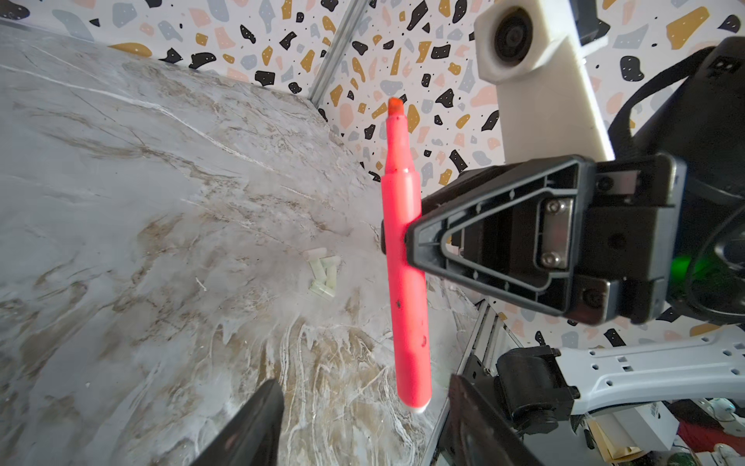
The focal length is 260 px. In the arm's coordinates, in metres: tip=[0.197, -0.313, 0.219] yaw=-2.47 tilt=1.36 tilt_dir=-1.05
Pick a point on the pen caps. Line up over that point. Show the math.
Pen caps: at (322, 272)
Where the gripper would land: below the picture
Offset right in the picture ≈ 0.053 m
Offset up in the picture ≈ 0.226 m
Picture right, in the arm's axes = (cos(yaw), sin(yaw)) = (cos(-2.47), sin(-2.47)) = (-0.783, -0.622)
Picture up, in the arm's axes = (-sin(yaw), cos(yaw)) = (0.622, -0.783)
Move = offset right · picture right + offset up · picture up = 0.053 · (-0.783, -0.622) + 0.226 · (0.622, -0.783) = (0.099, -0.210) m
Goal = tip + move = (0.197, -0.313) + (0.099, -0.210) = (0.296, -0.523) m
Length of the move = √(0.099² + (-0.210)²) = 0.232 m
Already lined up (within 0.02 m)? 0.232 ≥ 0.02, so no
